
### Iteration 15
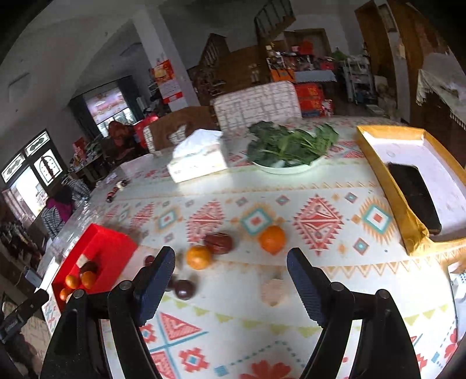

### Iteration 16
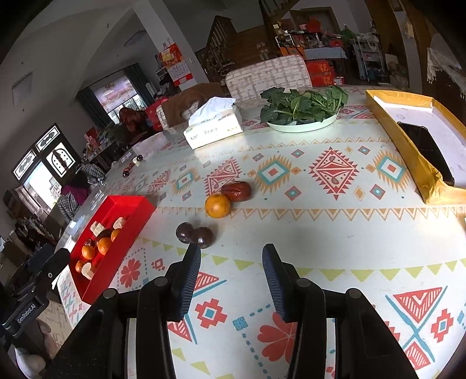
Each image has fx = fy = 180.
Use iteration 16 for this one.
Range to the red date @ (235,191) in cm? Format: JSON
{"answer_cm": 22.7}
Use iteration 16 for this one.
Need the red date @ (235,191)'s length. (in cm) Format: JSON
{"answer_cm": 4.3}
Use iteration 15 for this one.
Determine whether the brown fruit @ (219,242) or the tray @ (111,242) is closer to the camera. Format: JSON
{"answer": "brown fruit"}
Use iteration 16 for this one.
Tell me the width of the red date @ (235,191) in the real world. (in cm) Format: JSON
{"answer_cm": 2.7}
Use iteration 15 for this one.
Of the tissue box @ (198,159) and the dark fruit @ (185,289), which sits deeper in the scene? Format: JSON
{"answer": "tissue box"}
